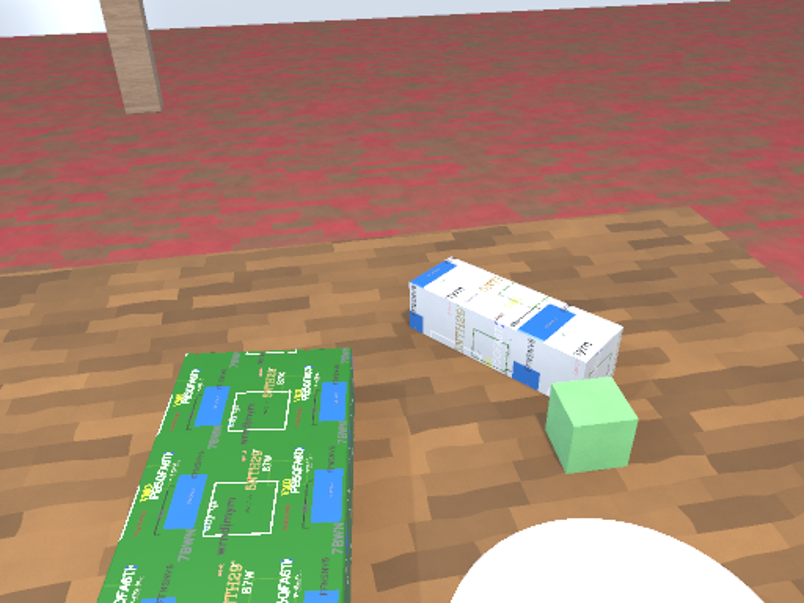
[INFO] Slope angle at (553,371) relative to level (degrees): 90°
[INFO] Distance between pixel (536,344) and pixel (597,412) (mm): 60 mm
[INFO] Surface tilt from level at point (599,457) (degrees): 90°
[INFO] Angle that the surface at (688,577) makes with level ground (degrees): 45°
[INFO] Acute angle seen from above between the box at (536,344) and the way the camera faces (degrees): 48°
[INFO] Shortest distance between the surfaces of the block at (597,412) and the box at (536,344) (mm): 10 mm
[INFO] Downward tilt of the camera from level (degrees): 33°
